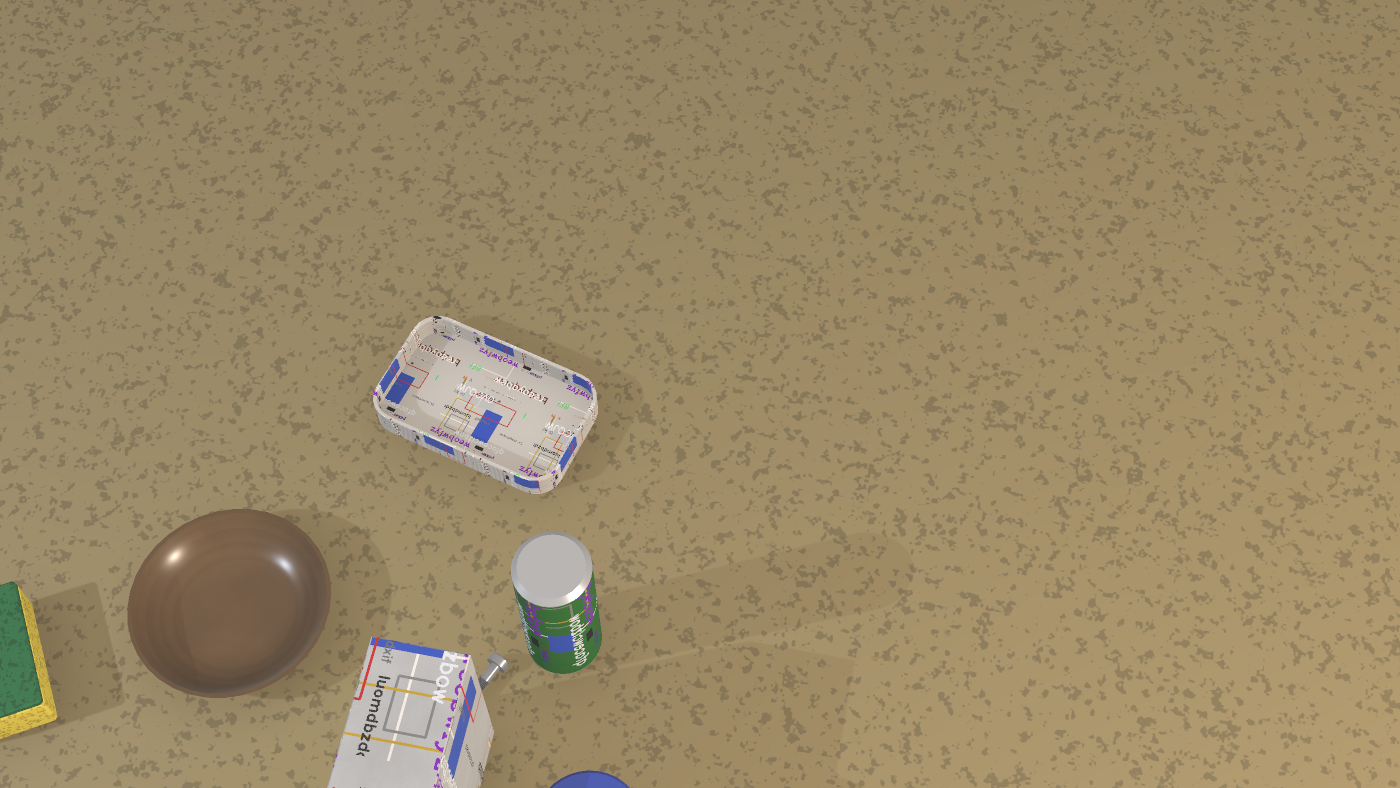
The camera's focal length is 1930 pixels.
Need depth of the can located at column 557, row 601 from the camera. 1.24 m
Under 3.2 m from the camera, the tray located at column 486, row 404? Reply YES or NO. YES
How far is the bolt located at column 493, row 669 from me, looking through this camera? 1.35 m
